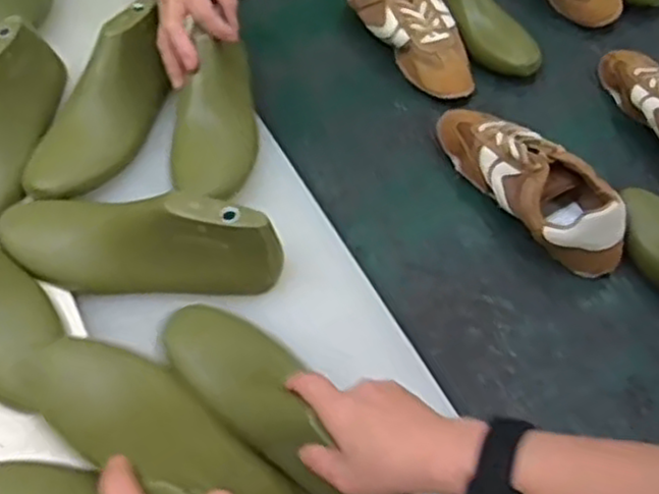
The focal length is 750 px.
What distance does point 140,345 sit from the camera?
665 mm

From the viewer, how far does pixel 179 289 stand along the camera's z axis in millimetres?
660

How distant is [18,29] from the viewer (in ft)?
2.502

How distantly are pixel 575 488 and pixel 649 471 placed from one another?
39 millimetres

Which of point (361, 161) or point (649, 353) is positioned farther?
point (361, 161)

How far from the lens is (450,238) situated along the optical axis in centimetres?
74.9

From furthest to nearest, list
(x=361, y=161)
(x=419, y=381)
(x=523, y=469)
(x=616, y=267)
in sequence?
(x=361, y=161)
(x=616, y=267)
(x=419, y=381)
(x=523, y=469)

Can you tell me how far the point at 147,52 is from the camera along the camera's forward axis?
0.775 meters

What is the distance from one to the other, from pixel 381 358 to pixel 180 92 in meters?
0.333

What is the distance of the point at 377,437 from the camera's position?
1.519 feet

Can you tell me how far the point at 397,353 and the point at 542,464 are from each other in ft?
0.836

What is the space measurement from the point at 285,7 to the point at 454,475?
73.7 cm

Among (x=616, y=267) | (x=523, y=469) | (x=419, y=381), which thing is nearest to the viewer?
(x=523, y=469)

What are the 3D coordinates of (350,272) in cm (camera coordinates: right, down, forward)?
(2.2, 2.3, 69.2)

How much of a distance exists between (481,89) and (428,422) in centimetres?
54.6

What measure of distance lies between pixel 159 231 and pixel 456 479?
1.078ft

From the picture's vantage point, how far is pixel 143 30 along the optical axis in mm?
776

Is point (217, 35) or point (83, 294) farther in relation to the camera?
point (217, 35)

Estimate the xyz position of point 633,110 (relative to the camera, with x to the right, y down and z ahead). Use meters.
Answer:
(0.352, -0.158, 0.827)

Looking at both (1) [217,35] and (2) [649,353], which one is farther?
(1) [217,35]

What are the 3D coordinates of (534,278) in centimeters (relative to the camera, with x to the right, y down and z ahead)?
(20.2, 3.1, 71.6)

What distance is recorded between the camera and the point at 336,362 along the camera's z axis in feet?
2.243

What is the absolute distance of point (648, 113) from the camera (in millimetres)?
799
